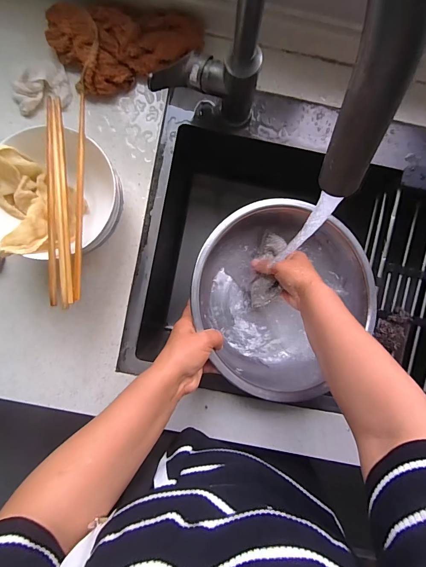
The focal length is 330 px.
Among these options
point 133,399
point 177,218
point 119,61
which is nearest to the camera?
point 133,399

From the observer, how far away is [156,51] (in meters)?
0.448

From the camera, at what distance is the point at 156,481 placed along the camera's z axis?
1.280 ft

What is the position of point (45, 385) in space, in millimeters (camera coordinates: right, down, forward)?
(-254, 155, 502)

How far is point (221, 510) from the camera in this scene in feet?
1.000

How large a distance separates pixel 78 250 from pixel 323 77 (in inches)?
16.78

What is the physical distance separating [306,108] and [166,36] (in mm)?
218

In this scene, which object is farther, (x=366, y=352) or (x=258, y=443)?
(x=258, y=443)

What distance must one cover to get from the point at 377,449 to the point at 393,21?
336mm

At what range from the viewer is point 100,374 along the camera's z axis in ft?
1.649

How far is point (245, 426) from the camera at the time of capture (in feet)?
1.676

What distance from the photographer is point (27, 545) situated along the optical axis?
10.87 inches

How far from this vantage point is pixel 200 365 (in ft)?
1.308

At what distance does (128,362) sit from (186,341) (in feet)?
0.498

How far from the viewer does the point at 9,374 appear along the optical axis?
50.6 cm

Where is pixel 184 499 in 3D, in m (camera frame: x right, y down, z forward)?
(-0.027, 0.200, 0.305)

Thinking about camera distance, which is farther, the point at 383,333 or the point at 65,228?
the point at 383,333

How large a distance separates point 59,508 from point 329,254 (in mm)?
493

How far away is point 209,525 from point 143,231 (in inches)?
14.49

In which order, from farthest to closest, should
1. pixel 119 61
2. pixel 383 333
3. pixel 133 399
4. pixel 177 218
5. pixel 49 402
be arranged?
pixel 177 218 > pixel 383 333 > pixel 49 402 > pixel 119 61 > pixel 133 399

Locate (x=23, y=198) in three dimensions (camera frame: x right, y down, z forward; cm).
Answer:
(-22.9, -10.3, 39.9)

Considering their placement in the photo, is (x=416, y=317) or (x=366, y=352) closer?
(x=366, y=352)

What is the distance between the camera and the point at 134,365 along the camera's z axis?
19.93 inches
